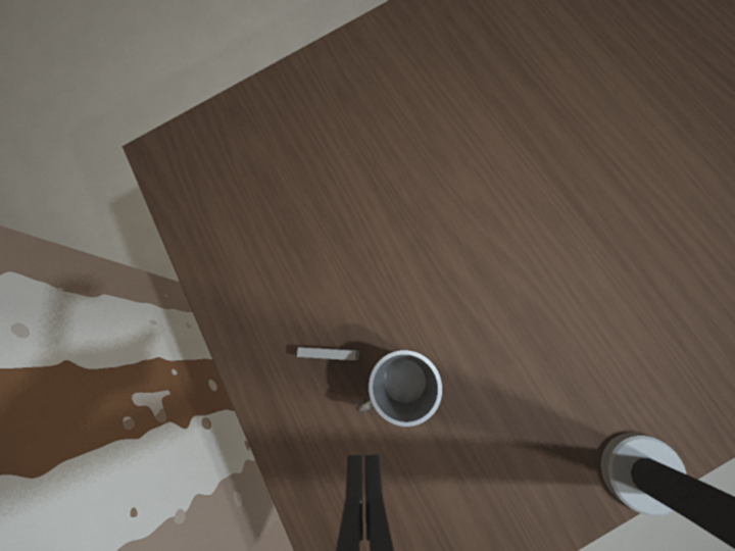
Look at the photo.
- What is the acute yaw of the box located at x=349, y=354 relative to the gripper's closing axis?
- ~4°
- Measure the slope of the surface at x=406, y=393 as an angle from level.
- ~0°
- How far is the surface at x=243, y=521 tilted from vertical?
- ~0°
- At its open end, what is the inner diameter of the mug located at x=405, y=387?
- ~0.074 meters
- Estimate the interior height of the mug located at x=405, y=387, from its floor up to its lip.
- ~0.097 meters
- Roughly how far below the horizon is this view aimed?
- ~77°
